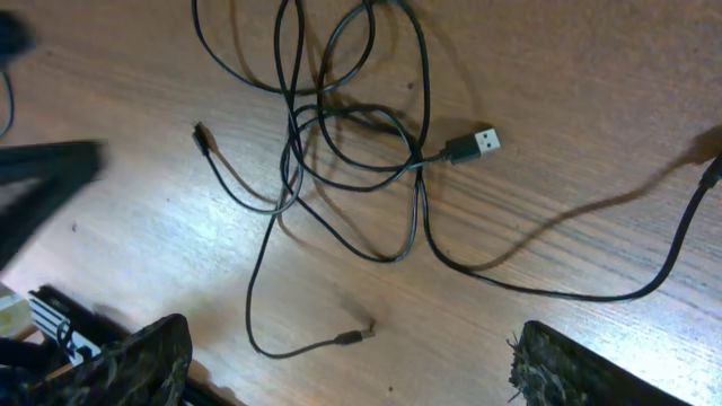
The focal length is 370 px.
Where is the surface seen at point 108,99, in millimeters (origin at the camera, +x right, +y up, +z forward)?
(-245, 101, 358)

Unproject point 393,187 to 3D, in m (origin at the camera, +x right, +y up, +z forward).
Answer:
(0.025, 0.010, 0.258)

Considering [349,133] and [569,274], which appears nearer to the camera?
[569,274]

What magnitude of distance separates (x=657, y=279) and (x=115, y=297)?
0.545 m

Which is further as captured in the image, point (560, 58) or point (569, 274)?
point (569, 274)

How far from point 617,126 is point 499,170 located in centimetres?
6.4

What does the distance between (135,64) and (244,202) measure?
16.1 cm

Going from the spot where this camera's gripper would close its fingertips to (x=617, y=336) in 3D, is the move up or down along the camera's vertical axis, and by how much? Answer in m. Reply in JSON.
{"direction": "down", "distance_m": 0.048}

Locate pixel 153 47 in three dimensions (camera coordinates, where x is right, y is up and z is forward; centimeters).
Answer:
(-17.6, 13.4, 31.4)

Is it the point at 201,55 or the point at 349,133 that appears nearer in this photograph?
the point at 349,133

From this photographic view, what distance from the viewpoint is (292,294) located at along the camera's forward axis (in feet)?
1.076

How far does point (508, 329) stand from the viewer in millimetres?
252

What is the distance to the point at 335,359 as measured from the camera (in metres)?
0.329

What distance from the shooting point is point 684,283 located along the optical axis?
0.201 m

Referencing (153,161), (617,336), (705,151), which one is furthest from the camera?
(153,161)

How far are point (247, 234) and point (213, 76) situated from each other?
0.449 feet

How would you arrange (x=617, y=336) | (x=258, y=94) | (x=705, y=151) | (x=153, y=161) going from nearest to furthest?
(x=705, y=151) < (x=617, y=336) < (x=258, y=94) < (x=153, y=161)

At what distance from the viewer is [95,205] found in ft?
1.376

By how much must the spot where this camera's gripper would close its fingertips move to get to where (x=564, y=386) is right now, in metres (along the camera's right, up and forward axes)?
(0.042, -0.003, -0.021)

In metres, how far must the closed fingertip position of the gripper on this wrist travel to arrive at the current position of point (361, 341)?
0.228

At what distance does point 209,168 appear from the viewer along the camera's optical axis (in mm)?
327

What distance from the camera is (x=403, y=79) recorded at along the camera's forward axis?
0.768 feet

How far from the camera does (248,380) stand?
1.288 feet

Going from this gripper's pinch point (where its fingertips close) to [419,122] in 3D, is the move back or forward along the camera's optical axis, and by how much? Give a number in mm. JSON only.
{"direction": "forward", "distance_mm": 143}

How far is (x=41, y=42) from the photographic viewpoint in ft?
1.231

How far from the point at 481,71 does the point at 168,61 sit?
25.8 centimetres

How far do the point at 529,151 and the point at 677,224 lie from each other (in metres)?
0.085
